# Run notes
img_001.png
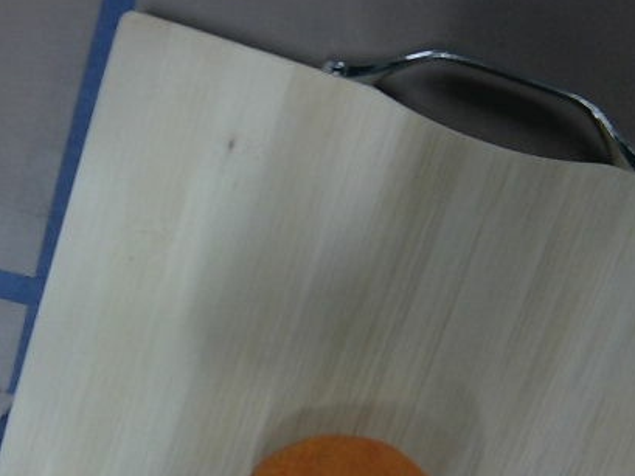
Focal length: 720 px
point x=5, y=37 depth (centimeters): 22.6
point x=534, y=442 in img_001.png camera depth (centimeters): 24.6
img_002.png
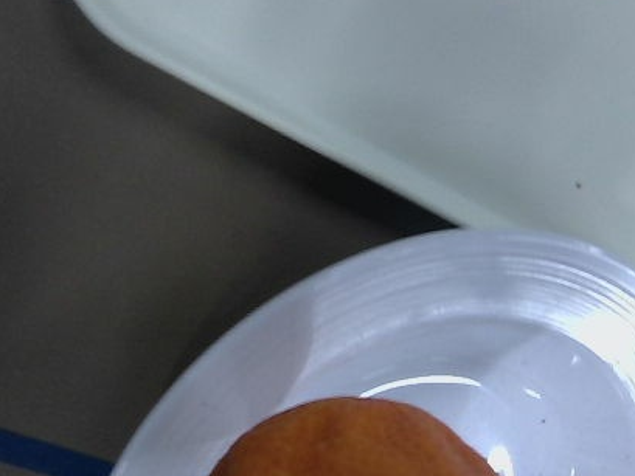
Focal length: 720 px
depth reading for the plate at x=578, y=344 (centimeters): 22.6
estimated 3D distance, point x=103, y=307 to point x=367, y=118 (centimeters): 9.3
